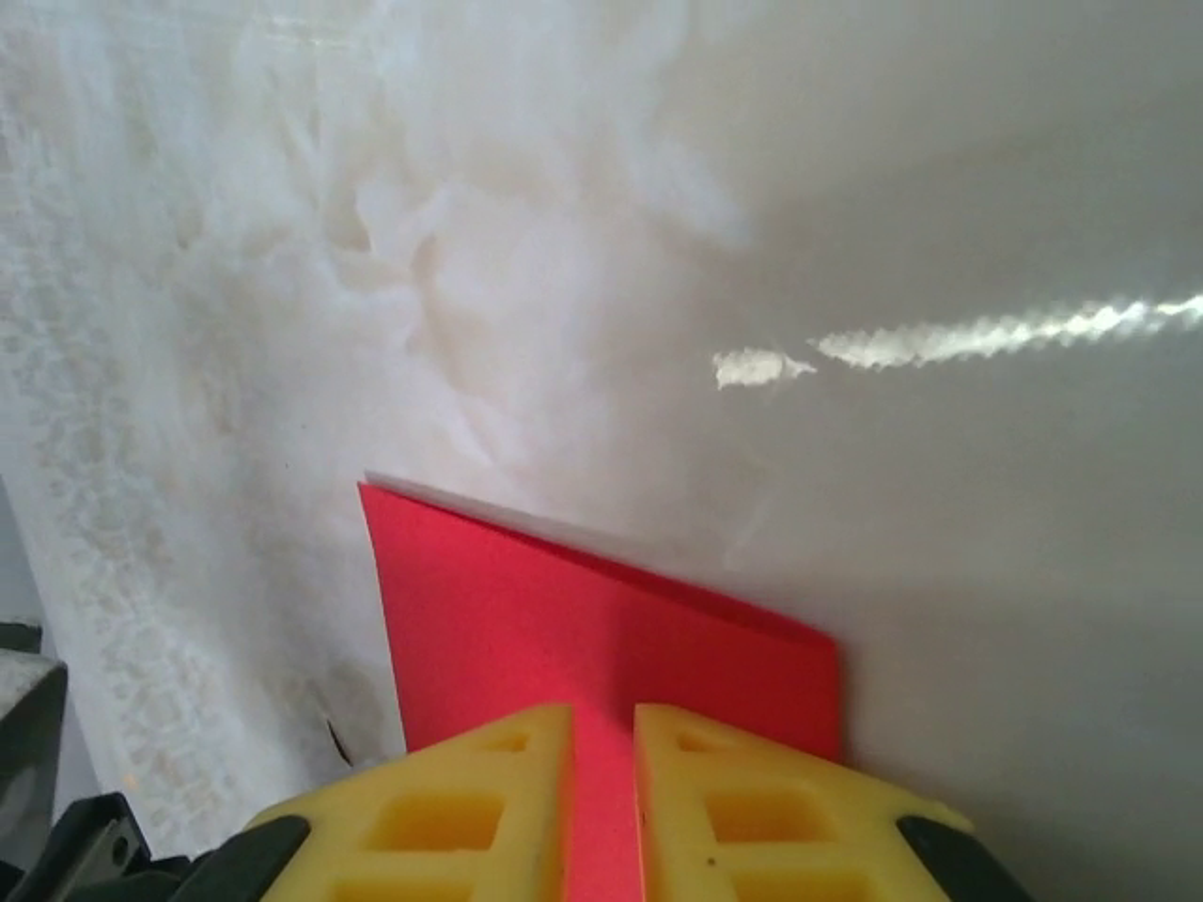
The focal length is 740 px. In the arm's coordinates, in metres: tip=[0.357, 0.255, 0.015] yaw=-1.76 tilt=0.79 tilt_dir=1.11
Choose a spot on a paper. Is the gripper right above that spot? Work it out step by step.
Paper: pixel (547, 609)
Spot straight below the gripper: (626, 725)
Offset right in the picture ≈ -0.013 m
Offset up in the picture ≈ 0.012 m
Picture right, in the arm's axes = (cos(yaw), sin(yaw)) = (cos(-1.76), sin(-1.76)) = (-0.188, -0.982)
Picture up, in the arm's axes = (-sin(yaw), cos(yaw)) = (0.982, -0.188)
Move = offset right × picture right + offset up × picture up = -0.013 × (-0.188, -0.982) + 0.012 × (0.982, -0.188) = (0.014, 0.011) m
Target = tip + move = (0.357, 0.255) + (0.014, 0.011) = (0.371, 0.266) m
Distance to move = √(0.014² + 0.011²) = 0.018 m
Lined up (within 0.02 m)? 0.018 < 0.02, so yes
